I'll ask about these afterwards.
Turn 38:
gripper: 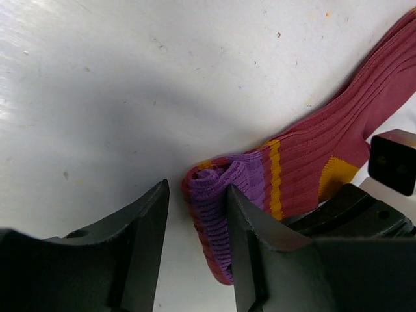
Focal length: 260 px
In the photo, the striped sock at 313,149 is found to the right of the gripper.
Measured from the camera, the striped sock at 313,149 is 8 inches away.
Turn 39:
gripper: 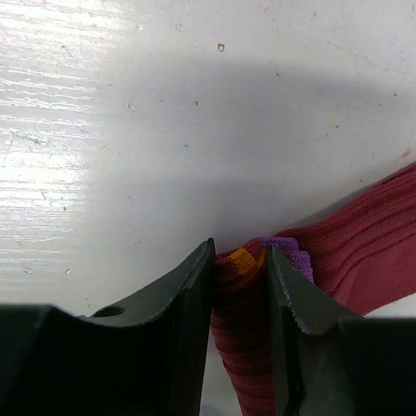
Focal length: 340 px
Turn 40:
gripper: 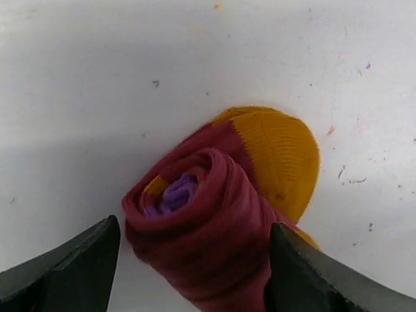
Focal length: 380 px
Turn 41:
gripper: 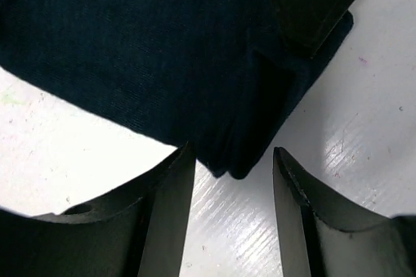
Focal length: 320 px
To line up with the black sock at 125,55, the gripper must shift left.
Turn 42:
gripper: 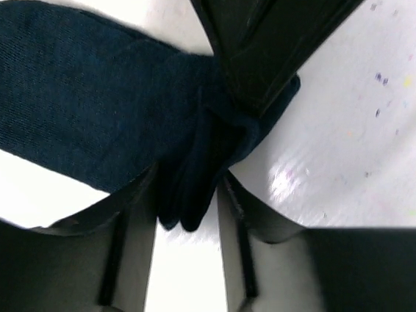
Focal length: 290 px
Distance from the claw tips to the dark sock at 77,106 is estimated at 3 inches.
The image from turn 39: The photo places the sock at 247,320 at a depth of 5 inches.
